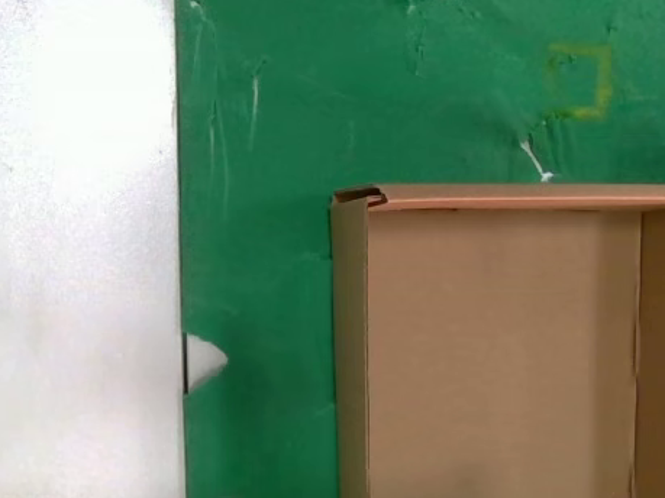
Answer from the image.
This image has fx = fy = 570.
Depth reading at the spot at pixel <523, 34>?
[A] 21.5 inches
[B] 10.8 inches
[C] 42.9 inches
B
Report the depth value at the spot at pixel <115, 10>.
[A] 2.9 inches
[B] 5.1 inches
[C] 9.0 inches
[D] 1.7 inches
C
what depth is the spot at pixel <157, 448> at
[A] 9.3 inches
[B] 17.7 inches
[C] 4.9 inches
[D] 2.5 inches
A
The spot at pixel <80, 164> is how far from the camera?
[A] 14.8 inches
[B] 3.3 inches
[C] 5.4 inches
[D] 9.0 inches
D
